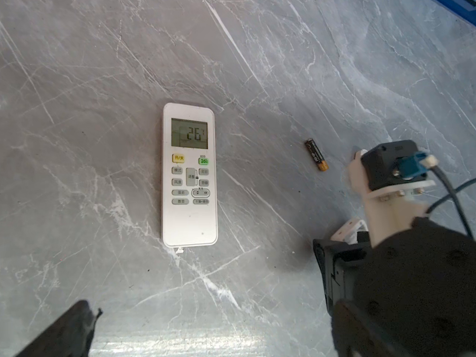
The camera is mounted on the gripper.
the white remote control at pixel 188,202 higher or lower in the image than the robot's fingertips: higher
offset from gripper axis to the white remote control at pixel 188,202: 0.021 m to the left and 0.043 m down
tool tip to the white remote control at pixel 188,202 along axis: 0.140 m
